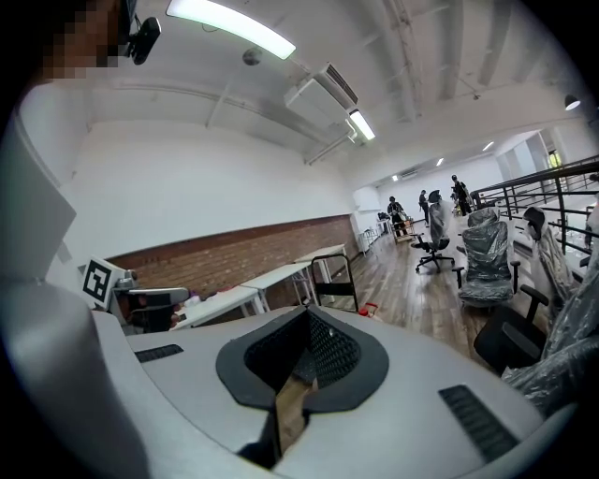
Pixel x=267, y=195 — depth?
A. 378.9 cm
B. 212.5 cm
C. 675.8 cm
B. 212.5 cm
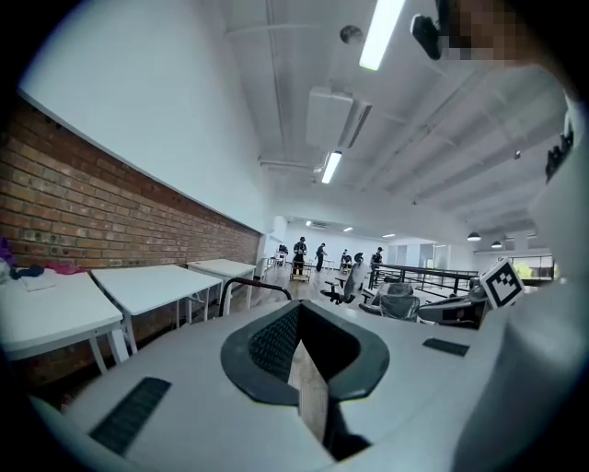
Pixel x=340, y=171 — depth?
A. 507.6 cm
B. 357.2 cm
B. 357.2 cm
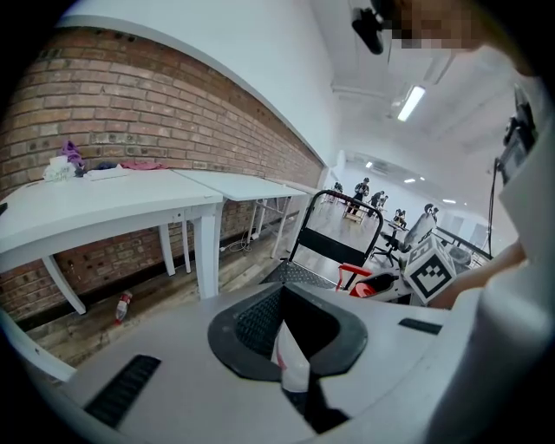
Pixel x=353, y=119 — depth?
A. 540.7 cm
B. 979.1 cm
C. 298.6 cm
C. 298.6 cm
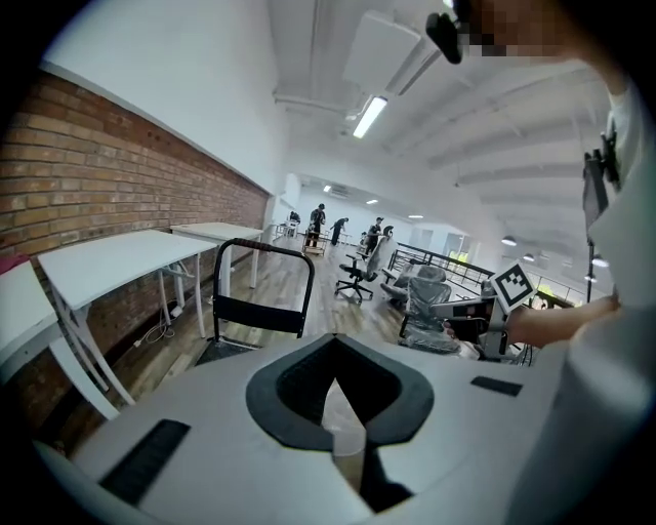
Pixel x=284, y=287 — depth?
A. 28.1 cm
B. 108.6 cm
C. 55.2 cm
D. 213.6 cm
D. 213.6 cm
